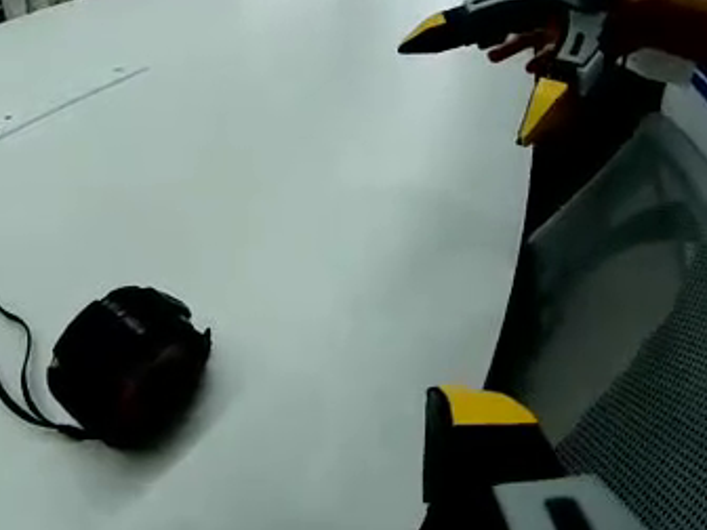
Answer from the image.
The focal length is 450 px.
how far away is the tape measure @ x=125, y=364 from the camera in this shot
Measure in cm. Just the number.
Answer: 18.4
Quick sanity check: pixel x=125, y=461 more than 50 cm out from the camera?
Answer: no
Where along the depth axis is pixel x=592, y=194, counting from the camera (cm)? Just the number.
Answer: 37.6
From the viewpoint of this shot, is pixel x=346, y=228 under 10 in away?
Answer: no
